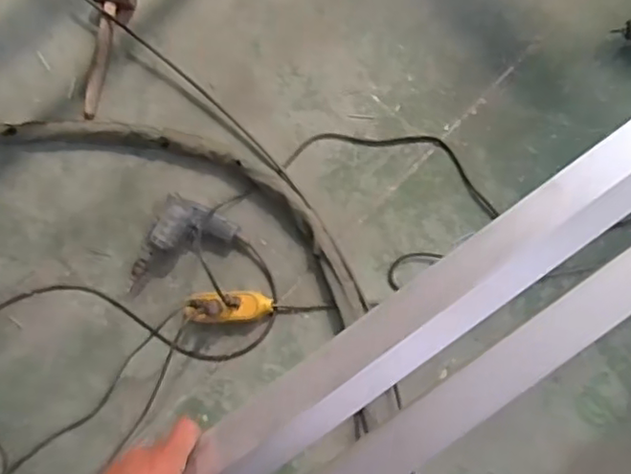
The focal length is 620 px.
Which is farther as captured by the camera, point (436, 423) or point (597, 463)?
point (597, 463)

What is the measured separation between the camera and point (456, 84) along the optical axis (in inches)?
44.96

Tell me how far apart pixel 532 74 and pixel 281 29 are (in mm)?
492

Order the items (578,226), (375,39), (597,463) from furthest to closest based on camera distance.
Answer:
1. (375,39)
2. (597,463)
3. (578,226)

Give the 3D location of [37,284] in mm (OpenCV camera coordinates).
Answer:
(-538, 93, 1248)

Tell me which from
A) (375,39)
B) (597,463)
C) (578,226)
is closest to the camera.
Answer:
(578,226)

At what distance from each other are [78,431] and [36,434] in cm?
7.2

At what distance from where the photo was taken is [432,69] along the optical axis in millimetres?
1159

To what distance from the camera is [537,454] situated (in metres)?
1.029

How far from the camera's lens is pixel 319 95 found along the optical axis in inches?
47.36

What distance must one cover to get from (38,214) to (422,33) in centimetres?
83.8

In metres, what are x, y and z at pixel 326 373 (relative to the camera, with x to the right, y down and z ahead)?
(0.010, 0.122, 0.551)

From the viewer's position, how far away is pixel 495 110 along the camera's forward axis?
1138mm

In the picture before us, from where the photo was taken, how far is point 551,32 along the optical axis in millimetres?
1116

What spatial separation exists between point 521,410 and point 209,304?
0.577 m

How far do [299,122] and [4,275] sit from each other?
65.1 centimetres

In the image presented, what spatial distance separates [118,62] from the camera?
127.0cm

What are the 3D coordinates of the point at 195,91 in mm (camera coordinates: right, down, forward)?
(-232, -286, 1236)

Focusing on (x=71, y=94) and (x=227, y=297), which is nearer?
(x=227, y=297)

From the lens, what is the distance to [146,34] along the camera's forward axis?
1.266 meters

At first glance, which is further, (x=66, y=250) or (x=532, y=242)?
(x=66, y=250)

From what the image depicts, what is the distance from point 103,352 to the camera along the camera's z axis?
3.883 ft

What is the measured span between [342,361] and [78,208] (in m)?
0.883
